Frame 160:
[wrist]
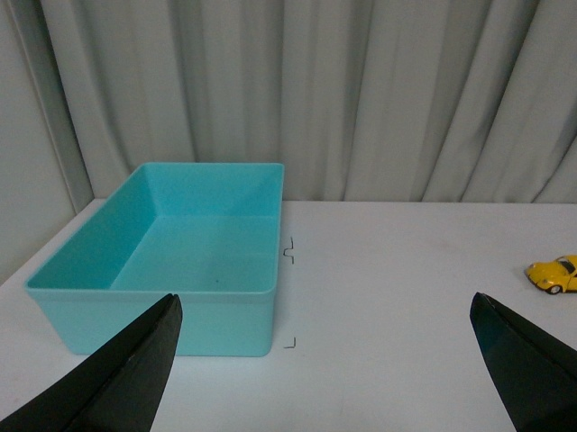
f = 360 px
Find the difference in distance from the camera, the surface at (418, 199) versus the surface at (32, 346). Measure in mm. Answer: 288 mm
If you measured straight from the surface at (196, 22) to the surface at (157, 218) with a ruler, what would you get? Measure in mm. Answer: 323 mm
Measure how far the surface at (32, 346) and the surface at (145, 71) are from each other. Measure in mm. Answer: 402 mm
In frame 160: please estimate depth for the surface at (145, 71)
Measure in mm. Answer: 542 mm
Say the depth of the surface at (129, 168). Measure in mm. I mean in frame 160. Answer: 641 mm
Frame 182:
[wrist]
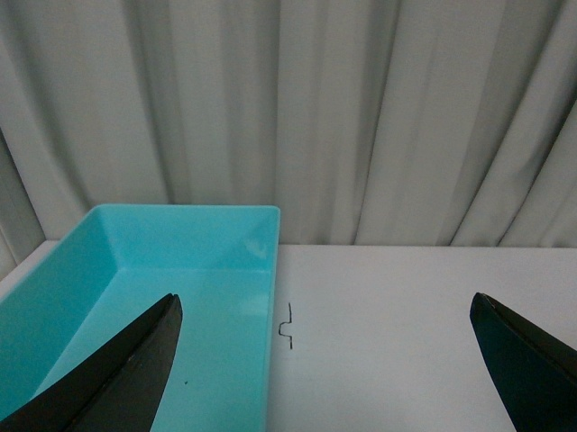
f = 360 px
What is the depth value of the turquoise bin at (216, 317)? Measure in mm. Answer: 434 mm
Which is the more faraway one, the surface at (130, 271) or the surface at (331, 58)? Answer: The surface at (130, 271)
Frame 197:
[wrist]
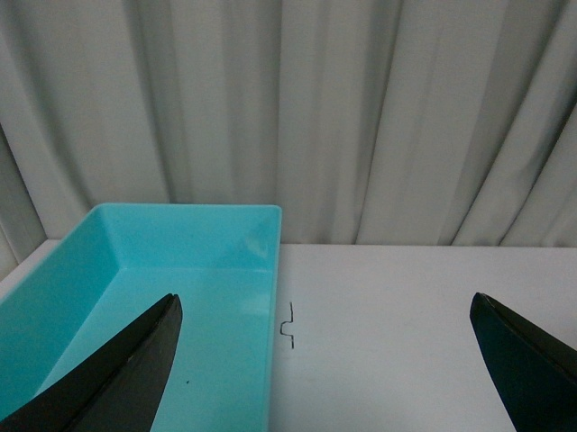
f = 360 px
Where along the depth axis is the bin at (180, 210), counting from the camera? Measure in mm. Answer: 465 mm
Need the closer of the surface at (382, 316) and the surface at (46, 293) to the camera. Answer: The surface at (46, 293)
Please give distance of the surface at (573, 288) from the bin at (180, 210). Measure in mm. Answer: 549 mm
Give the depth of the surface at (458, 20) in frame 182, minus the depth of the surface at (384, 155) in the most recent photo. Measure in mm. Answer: -92 mm
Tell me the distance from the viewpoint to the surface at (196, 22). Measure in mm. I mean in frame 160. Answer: 522 mm
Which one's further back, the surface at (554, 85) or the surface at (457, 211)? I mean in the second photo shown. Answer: The surface at (457, 211)
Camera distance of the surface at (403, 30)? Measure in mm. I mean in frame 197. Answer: 391 mm
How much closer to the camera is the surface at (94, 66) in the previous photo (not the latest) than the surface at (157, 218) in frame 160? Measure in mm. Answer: 220 mm
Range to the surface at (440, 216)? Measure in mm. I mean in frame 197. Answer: 538 mm
